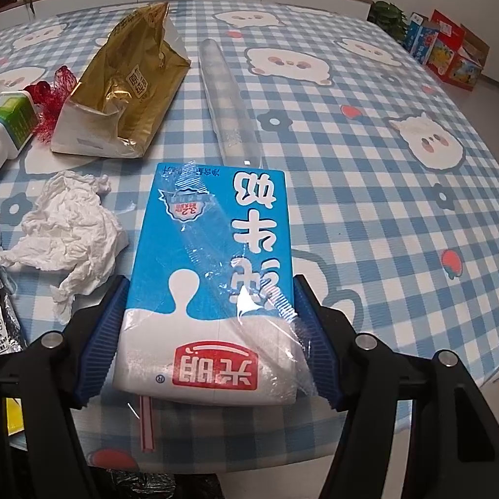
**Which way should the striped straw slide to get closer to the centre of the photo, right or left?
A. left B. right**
B

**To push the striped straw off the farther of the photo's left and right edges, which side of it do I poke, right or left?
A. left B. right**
A

